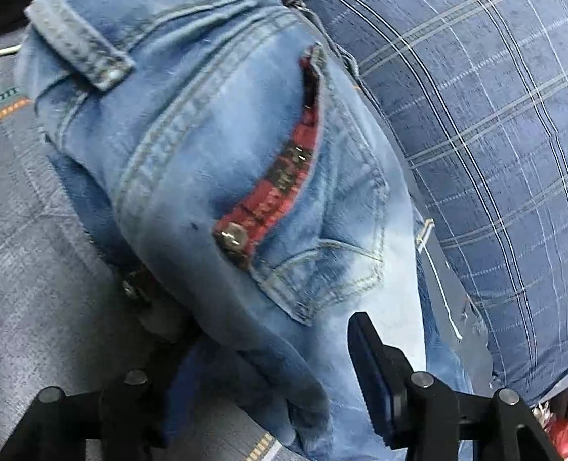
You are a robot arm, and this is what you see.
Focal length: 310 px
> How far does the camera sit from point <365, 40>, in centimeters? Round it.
Looking through the camera, point <365, 40> is about 36 cm away.
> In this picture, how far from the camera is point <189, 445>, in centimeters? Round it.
The range from the camera to point <189, 445> is 13 cm.
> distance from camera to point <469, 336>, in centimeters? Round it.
Point <469, 336> is at a depth of 40 cm.
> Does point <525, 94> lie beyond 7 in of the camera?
yes
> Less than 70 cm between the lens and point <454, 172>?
yes
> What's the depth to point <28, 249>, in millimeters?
From where the picture was taken, point <28, 249> is about 110 mm away.
